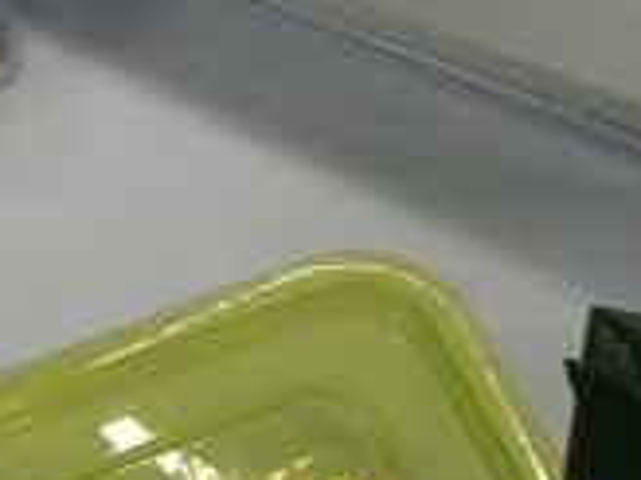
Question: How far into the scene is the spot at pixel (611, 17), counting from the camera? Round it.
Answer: 25 cm

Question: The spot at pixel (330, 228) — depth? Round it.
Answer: 23 cm

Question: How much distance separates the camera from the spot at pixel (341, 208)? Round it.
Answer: 23 cm

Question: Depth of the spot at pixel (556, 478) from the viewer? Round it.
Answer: 18 cm

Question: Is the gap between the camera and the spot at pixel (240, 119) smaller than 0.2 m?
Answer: no

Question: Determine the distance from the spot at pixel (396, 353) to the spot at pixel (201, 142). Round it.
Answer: 9 cm

